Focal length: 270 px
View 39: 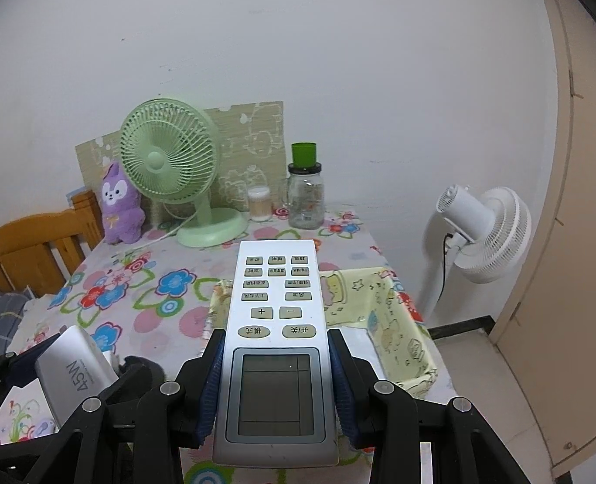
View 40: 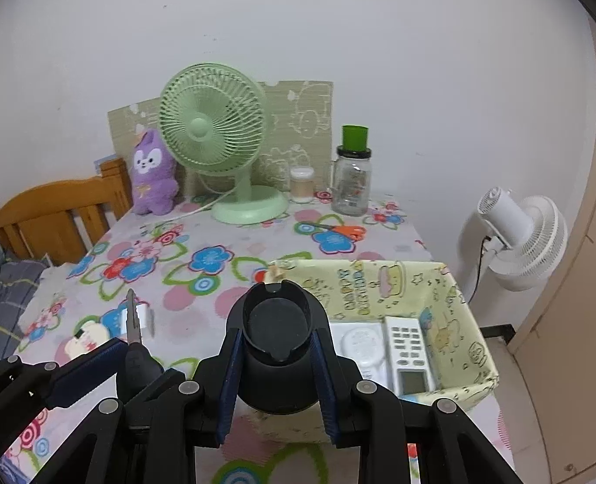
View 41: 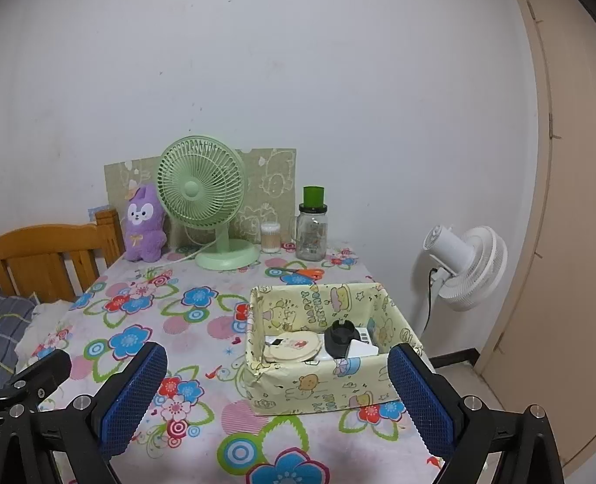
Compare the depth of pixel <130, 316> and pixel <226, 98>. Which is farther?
pixel <226, 98>

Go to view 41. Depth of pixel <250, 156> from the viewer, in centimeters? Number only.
71.9

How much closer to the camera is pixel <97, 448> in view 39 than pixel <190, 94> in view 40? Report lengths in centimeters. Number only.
33.0

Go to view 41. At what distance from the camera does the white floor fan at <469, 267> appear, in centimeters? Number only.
68.8

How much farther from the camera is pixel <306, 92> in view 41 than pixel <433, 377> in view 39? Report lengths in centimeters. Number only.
49.8

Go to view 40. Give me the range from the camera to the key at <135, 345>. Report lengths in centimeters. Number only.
11.6

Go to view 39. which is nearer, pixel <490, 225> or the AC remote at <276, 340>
AC remote at <276, 340>

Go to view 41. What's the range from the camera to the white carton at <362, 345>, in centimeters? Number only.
31.7

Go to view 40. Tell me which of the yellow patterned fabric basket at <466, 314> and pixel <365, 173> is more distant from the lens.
pixel <365, 173>

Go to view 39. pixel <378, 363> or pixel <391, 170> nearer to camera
pixel <378, 363>

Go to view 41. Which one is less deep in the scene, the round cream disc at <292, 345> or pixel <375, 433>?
pixel <375, 433>

